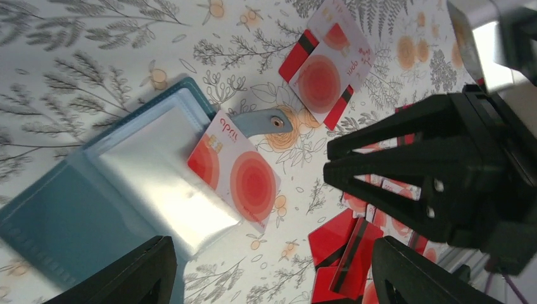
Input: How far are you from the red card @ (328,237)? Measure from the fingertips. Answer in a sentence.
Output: The separation between the fingertips and the red card @ (328,237) measures 206 mm.
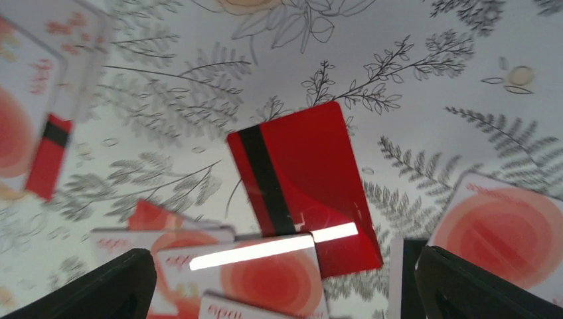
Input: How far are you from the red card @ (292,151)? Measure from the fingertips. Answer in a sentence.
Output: The separation between the fingertips and the red card @ (292,151) measures 52 mm.
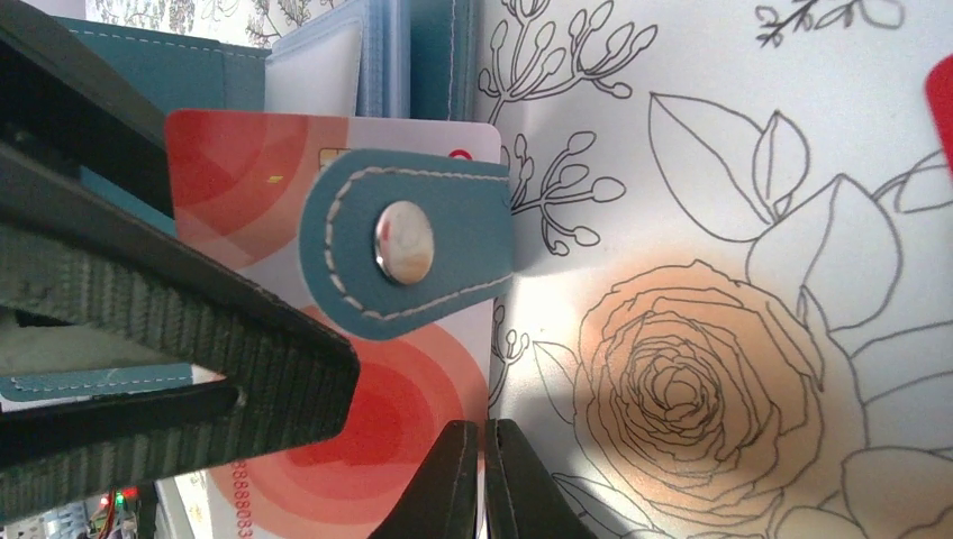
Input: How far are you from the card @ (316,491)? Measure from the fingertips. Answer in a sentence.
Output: The separation between the fingertips and the card @ (316,491) measures 33 mm.
